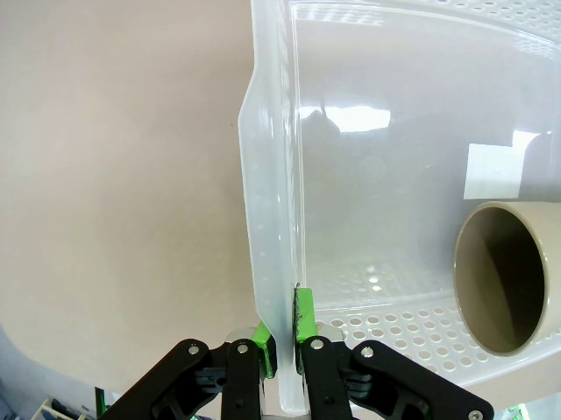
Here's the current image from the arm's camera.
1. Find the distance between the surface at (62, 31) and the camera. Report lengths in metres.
0.177 metres
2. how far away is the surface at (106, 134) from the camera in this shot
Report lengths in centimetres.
20.4 centimetres
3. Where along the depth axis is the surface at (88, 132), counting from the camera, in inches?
8.1 inches
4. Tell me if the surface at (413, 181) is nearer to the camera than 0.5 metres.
Yes
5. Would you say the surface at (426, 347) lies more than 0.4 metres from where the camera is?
No
